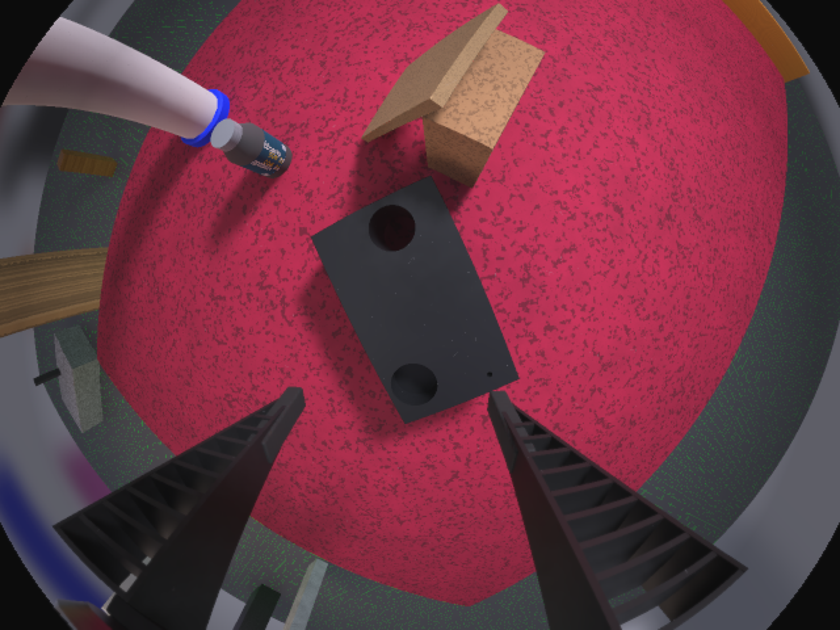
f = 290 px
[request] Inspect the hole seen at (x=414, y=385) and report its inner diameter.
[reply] 42 mm
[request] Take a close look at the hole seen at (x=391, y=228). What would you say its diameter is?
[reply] 39 mm
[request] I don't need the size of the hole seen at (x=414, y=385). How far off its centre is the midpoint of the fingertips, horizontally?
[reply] 56 mm
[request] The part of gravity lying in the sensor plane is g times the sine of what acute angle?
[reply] 12 deg
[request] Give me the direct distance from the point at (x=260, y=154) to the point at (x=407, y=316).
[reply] 220 mm
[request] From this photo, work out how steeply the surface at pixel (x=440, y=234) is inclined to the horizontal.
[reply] 0 deg
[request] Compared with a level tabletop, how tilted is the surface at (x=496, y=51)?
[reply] 0 deg
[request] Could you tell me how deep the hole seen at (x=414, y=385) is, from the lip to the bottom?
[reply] 24 mm
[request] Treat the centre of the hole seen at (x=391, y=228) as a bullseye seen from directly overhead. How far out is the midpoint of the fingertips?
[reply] 82 mm
